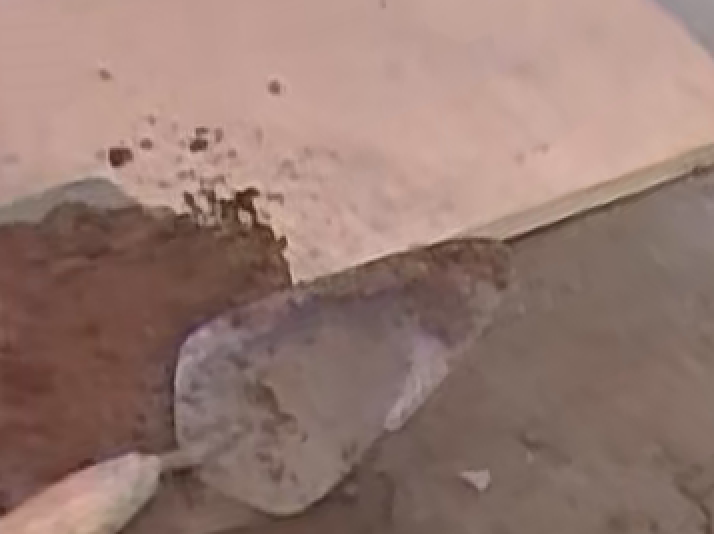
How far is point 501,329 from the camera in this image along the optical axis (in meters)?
0.791

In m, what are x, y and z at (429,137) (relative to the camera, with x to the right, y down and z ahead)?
(0.042, -0.076, 0.856)

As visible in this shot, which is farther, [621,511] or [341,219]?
[341,219]

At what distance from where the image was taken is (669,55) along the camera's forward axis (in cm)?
89.6

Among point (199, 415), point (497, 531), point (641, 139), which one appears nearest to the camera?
point (199, 415)

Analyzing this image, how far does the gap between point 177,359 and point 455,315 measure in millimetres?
127

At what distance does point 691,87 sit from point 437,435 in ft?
0.976

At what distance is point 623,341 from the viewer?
81.1 centimetres

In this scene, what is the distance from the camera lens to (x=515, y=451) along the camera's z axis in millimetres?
741

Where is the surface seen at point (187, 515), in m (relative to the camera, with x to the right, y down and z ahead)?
(-0.073, 0.106, 0.616)

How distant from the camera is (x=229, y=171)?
33.89 inches

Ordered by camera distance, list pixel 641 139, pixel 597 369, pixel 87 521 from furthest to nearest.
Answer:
pixel 641 139, pixel 597 369, pixel 87 521

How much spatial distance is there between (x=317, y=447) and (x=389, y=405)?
3.9cm

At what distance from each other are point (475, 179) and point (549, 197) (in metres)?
0.046

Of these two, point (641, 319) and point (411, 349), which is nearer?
point (411, 349)

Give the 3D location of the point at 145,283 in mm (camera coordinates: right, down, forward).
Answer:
(-99, 8, 678)

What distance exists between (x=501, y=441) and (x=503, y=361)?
0.051m

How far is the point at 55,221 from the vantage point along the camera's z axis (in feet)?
2.263

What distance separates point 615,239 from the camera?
85.4 centimetres

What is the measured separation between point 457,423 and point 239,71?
0.281 meters

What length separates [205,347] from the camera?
0.638m

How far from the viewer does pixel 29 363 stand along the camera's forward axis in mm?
644

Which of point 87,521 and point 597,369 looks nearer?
point 87,521
